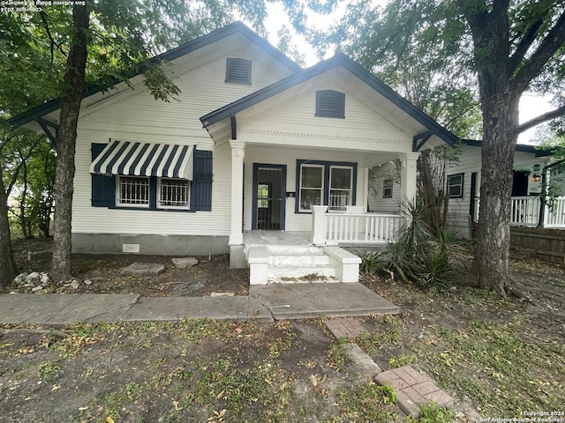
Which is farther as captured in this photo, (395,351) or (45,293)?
(45,293)

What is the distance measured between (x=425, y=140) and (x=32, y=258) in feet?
34.3

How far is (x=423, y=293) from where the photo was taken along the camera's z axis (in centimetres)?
465

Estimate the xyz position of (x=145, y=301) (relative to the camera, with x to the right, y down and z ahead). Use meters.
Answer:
(-2.18, 1.44, 3.87)

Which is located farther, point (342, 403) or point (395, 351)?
point (395, 351)

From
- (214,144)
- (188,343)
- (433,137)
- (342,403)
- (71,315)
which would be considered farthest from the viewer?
(214,144)

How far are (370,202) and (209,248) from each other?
11.5 metres

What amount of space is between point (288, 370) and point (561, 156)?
11.4 meters

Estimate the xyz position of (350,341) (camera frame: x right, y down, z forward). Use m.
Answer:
(0.82, 1.56, 2.91)

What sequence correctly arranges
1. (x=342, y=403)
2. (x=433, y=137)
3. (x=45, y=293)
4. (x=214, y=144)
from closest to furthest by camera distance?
(x=342, y=403) → (x=45, y=293) → (x=433, y=137) → (x=214, y=144)

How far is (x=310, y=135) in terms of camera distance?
606cm

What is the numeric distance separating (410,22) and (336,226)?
5.06 meters

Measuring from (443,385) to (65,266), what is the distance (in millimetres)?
6320

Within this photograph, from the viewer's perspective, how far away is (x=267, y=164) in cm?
805

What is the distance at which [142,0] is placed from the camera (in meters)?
5.08

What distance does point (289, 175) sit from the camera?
8.17 m

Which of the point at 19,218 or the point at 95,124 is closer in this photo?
the point at 95,124

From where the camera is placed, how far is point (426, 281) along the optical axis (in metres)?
4.81

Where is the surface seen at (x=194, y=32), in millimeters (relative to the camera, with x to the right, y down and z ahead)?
(-2659, -5439, 7371)

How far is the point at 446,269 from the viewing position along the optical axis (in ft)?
16.4

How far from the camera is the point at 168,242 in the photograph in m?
7.27

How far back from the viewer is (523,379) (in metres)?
2.37

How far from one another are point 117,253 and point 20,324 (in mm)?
4185
